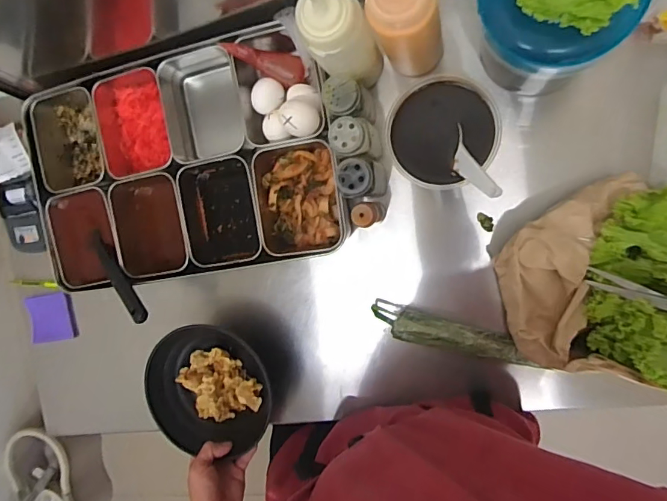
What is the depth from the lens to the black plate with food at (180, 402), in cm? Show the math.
Edge pixels: (195, 324), (195, 455)
True size parallel to the image plane ≈ 18.1 cm
Apparent size = 455 − 324 = 131 px
Focal length ≈ 460 px
Distance from the camera = focal length × true size / apparent size = 460 × 18.1 / 131 = 63.6 cm
